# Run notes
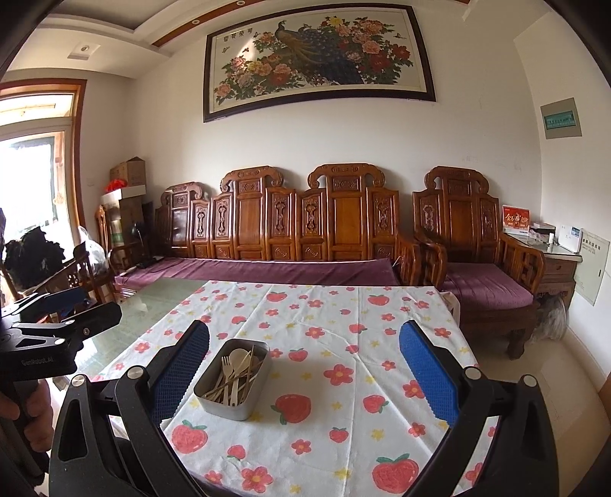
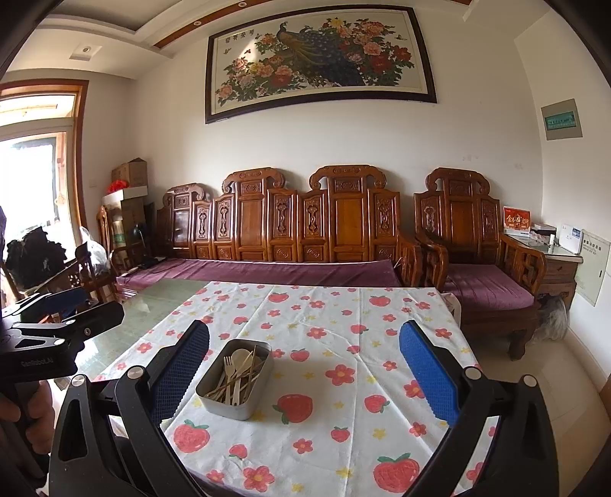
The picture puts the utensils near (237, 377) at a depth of 46.8 centimetres.
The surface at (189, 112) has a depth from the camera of 162.3 centimetres.
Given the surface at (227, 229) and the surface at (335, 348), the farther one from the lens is the surface at (227, 229).
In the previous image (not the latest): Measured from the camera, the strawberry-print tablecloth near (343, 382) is 47.0 centimetres away.
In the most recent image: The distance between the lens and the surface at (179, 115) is 165.0 centimetres.
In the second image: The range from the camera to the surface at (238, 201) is 170.8 centimetres.
